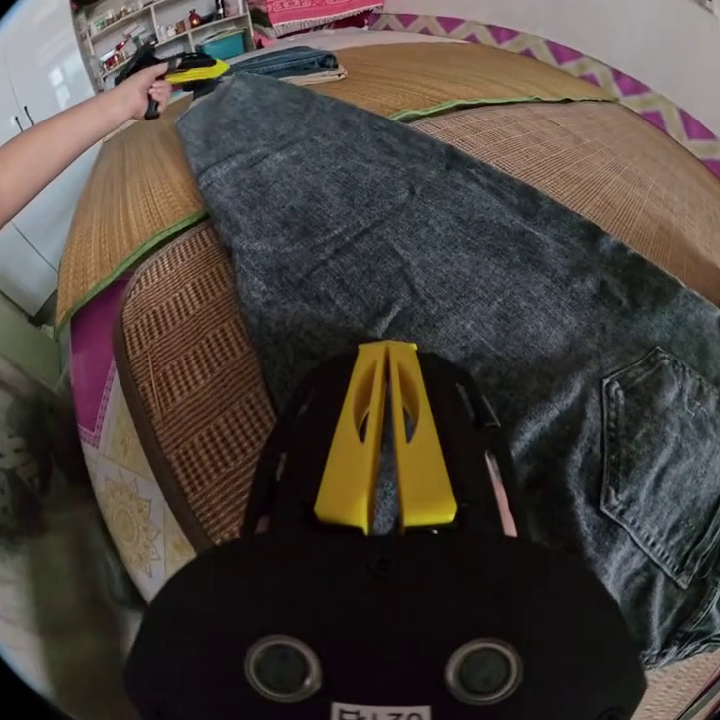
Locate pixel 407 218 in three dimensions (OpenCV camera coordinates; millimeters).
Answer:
(54, -169, 314)

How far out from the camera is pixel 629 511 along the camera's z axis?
0.503 feet

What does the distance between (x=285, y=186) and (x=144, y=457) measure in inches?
14.50

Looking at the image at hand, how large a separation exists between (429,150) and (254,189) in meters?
0.266

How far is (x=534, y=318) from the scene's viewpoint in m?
0.259

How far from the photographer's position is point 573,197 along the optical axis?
355 mm

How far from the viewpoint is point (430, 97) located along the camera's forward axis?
523 mm

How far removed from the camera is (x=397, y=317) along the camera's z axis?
0.275 meters

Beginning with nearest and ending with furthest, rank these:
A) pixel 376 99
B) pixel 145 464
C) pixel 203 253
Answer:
pixel 145 464
pixel 203 253
pixel 376 99

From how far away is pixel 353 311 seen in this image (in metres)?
0.281

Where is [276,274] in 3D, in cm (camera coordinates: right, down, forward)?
(-9.2, -9.2, 29.7)

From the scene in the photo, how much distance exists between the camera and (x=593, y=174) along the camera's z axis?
39.6 centimetres

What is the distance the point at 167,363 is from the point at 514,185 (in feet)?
1.664

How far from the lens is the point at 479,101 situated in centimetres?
51.8

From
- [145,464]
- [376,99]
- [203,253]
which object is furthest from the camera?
[376,99]

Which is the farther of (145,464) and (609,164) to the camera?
(609,164)

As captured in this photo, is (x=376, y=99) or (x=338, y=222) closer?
(x=338, y=222)

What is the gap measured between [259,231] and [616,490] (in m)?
0.457

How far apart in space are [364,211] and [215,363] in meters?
0.244

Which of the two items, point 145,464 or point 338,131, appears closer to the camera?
point 145,464

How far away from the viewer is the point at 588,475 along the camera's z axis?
180mm

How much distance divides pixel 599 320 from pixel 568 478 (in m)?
0.183

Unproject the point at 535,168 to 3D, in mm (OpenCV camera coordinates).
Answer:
(311, -352, 388)
